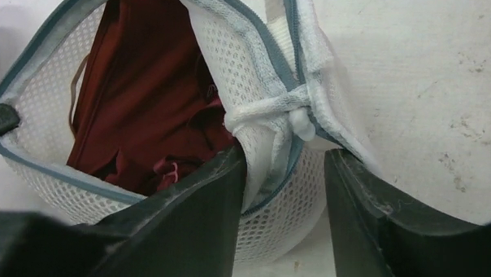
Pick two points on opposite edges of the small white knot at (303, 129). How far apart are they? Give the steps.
Actual span ≈ 1.3 cm
Edges: (294, 110), (309, 141)
Apparent span = √((309 − 294)² + (141 − 110)²) = 34 px
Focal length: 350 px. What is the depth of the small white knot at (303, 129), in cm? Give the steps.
Distance from the camera = focal length × actual span ÷ apparent span = 350 × 1.3 ÷ 34 = 13.4 cm
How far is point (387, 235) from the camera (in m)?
0.067
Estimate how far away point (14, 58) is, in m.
0.409
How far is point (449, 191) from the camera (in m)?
0.237
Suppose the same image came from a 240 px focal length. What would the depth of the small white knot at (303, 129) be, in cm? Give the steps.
Distance from the camera = focal length × actual span ÷ apparent span = 240 × 1.3 ÷ 34 = 9.2 cm
